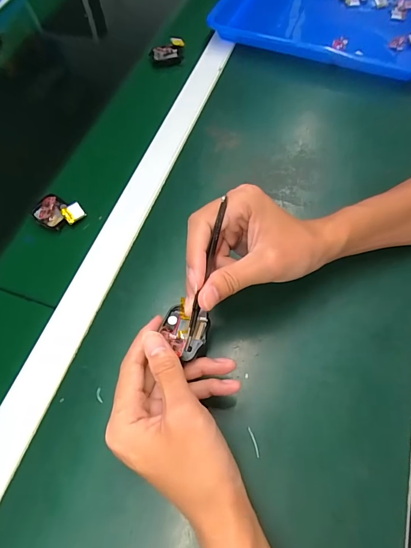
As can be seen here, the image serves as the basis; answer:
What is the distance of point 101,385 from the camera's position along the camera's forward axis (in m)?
0.307

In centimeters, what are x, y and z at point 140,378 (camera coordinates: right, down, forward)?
(-4.7, 7.6, 24.7)

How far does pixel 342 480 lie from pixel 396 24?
64.5 cm

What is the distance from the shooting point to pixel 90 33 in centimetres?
207.1

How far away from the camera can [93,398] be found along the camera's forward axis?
0.302 m

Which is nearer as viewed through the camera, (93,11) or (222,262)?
(222,262)

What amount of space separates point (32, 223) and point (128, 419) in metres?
0.264

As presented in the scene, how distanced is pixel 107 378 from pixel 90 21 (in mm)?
2289

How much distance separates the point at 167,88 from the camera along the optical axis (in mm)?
521

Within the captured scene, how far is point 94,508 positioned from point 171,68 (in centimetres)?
55.9

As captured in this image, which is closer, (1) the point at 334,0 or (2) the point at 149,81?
(2) the point at 149,81

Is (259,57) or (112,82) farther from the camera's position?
(112,82)

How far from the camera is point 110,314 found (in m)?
0.335

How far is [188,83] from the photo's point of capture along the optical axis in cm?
48.0

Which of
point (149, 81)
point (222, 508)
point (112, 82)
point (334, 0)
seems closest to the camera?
point (222, 508)

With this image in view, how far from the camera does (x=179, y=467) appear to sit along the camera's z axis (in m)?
0.213

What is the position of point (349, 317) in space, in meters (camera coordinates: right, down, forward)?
(0.138, 0.042, 0.328)

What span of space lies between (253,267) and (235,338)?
0.096 meters

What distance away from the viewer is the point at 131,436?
22.1 centimetres

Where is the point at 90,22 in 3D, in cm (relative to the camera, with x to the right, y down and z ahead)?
(-64.8, -141.6, 193.3)

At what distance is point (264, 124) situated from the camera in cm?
45.8

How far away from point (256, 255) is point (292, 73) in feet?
1.290

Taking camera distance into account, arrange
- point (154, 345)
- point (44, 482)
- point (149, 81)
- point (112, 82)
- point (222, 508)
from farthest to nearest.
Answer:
point (112, 82), point (149, 81), point (44, 482), point (154, 345), point (222, 508)
